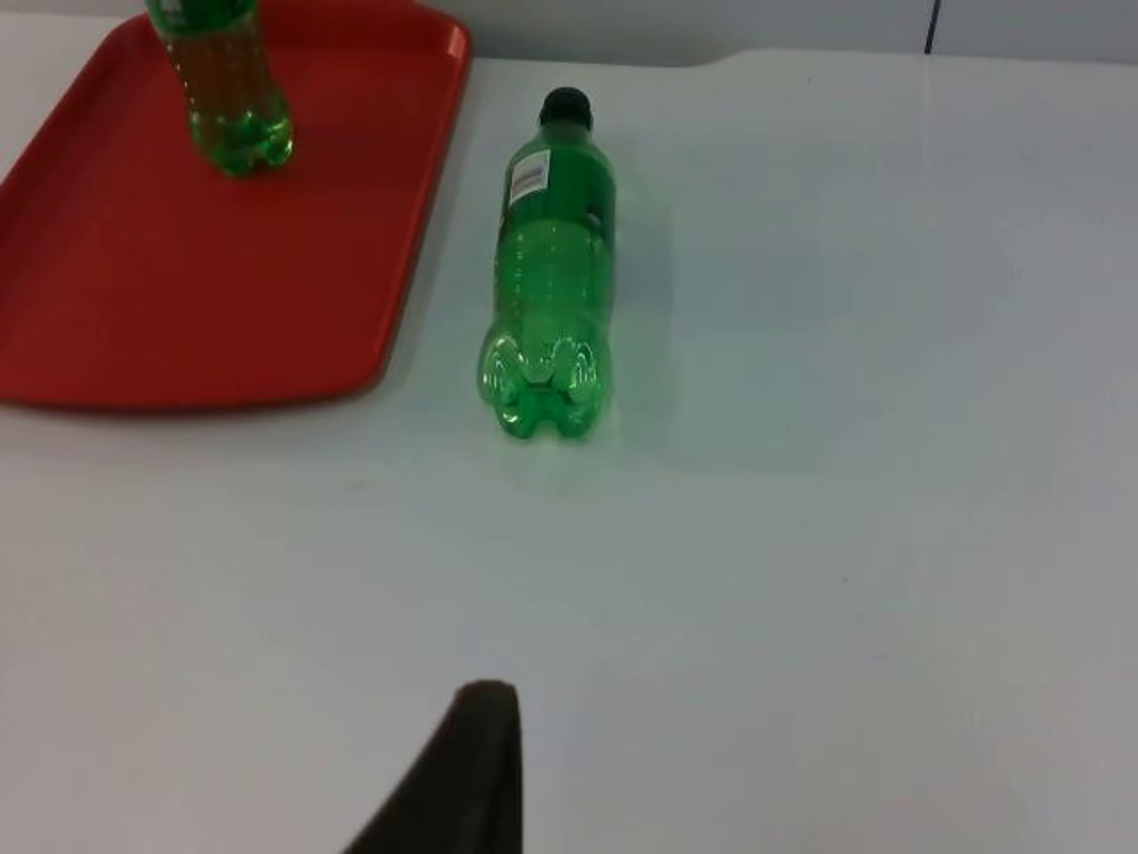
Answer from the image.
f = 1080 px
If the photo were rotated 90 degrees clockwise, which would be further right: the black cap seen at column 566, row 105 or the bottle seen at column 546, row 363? The black cap.
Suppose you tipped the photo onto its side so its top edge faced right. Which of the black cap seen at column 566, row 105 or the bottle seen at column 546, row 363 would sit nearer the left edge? The bottle.
